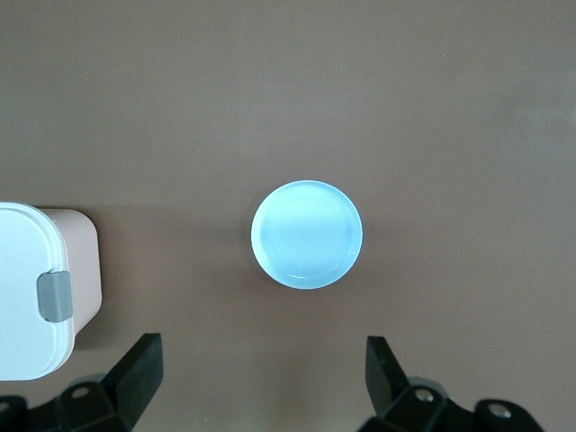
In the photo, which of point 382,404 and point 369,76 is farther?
point 369,76

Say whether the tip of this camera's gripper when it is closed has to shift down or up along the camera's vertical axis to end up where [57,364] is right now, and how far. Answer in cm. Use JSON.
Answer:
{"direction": "down", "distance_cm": 13.8}

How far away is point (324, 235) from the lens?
1.929 feet

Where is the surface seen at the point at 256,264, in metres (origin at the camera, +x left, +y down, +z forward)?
(0.059, 0.080, 0.599)

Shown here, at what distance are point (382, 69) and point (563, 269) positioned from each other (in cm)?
47.3

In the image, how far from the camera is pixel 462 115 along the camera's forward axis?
56.6 centimetres

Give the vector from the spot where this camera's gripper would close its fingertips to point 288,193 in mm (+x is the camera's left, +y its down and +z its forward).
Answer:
(-8, -98, 408)

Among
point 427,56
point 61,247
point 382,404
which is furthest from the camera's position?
point 427,56

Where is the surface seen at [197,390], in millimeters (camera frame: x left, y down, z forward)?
(169, 315, 631)

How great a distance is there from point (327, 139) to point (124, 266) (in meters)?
0.405

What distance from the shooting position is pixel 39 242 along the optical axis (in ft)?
1.416

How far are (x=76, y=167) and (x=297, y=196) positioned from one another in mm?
366

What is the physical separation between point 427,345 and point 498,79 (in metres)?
0.467

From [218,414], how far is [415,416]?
648 mm

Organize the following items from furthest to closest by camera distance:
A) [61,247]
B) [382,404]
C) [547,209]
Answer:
[547,209], [61,247], [382,404]

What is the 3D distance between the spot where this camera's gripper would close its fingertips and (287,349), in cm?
49.2

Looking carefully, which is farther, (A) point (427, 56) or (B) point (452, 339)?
(B) point (452, 339)

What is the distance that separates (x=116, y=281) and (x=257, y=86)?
407 mm

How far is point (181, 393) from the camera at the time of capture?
24.88 inches

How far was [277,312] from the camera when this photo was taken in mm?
612

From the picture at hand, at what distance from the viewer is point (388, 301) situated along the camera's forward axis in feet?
2.008

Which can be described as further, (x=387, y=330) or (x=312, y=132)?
(x=387, y=330)

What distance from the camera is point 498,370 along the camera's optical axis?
0.635 m

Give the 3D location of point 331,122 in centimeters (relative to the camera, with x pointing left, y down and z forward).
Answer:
(-6.7, -15.3, 56.5)

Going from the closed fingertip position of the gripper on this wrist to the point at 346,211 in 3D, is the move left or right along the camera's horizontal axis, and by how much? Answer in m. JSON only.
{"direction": "right", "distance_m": 0.103}

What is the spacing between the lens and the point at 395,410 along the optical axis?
0.100 meters

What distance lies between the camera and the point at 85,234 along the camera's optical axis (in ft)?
1.765
